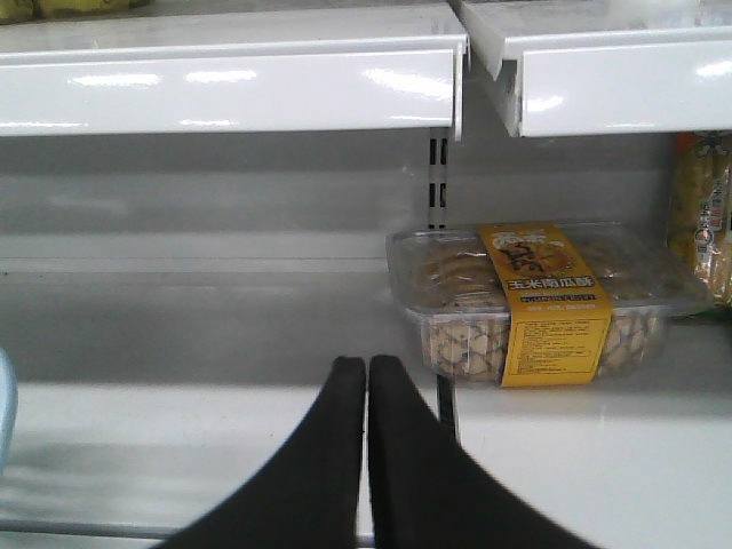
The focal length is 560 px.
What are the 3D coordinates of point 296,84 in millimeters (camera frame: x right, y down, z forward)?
(-26, -66, 217)

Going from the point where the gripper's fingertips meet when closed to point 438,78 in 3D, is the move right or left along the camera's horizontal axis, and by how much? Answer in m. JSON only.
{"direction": "right", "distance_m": 0.028}

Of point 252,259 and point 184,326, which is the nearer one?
point 184,326

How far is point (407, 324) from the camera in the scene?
0.555 metres

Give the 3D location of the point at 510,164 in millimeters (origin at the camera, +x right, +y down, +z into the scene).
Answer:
(149, -93, 574)

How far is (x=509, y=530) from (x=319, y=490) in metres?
0.023

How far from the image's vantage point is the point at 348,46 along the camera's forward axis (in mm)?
217

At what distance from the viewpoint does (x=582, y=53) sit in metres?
0.186

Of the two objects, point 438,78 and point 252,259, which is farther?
point 252,259

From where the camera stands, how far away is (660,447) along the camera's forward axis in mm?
397

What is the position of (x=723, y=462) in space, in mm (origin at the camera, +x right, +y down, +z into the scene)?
(243, 140, 383)

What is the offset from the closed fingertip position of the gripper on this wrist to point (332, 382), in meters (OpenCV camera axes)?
(-0.006, -0.007, -0.018)

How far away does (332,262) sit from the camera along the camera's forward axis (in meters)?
0.648

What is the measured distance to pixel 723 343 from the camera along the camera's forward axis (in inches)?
19.60

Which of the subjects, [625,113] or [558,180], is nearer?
[625,113]

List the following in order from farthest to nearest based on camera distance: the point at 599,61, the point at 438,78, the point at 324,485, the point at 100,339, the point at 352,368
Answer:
the point at 100,339 → the point at 438,78 → the point at 599,61 → the point at 352,368 → the point at 324,485

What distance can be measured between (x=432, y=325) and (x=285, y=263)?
27.2 cm

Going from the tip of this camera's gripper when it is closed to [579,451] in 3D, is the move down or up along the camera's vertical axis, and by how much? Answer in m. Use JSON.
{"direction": "down", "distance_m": 0.107}

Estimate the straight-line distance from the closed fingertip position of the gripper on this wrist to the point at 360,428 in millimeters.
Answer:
32

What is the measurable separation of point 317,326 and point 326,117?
1.194ft

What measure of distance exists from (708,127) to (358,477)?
174mm

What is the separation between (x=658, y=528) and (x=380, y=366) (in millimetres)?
324

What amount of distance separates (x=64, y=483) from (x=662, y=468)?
41.4cm

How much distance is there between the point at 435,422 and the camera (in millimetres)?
89

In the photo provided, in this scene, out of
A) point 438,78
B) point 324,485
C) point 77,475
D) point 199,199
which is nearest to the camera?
point 324,485

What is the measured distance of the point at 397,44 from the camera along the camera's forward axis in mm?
215

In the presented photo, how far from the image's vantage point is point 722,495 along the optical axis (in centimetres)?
35.9
